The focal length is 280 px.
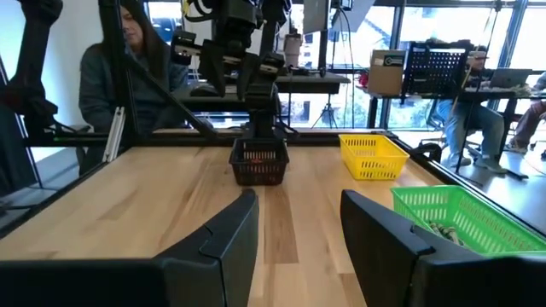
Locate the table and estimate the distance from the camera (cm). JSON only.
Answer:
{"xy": [196, 183], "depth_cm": 54.6}

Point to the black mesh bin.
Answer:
[258, 163]

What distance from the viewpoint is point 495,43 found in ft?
11.67

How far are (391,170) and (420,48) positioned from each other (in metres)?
1.99

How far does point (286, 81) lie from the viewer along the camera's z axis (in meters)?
1.14

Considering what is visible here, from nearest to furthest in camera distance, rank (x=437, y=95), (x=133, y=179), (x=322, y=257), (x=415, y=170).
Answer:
1. (x=322, y=257)
2. (x=133, y=179)
3. (x=415, y=170)
4. (x=437, y=95)

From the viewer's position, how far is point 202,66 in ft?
1.43

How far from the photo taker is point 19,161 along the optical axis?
221.6 cm

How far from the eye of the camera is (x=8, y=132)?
7.014ft

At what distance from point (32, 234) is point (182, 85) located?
113.3 cm

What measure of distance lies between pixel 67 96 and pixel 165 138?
261.3 cm

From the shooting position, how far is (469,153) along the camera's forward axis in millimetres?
3068

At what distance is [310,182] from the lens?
0.56 m

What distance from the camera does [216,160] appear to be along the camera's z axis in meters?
0.66

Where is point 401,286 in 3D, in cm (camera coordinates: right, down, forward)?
(2.9, 3.1, 6.5)

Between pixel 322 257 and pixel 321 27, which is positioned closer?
pixel 322 257

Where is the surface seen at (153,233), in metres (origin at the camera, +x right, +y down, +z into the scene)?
(-0.180, 0.114, 0.394)

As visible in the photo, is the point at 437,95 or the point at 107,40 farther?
the point at 437,95

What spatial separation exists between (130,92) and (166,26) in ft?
9.62
